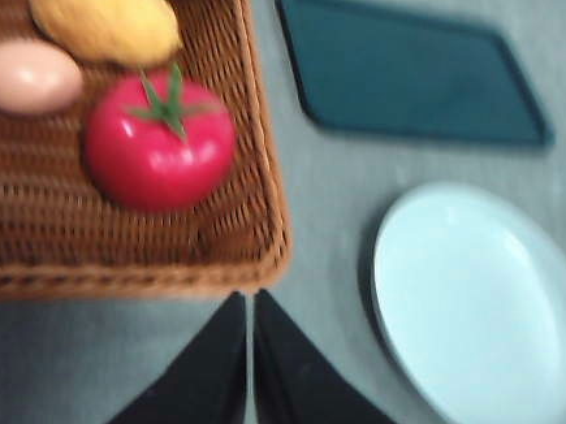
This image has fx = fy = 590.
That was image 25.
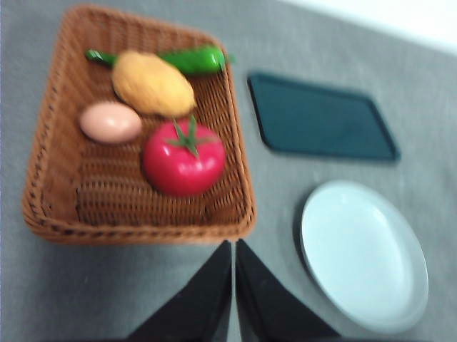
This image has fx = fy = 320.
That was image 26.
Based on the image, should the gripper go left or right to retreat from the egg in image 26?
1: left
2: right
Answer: 2
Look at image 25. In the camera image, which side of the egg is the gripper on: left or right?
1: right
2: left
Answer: 1
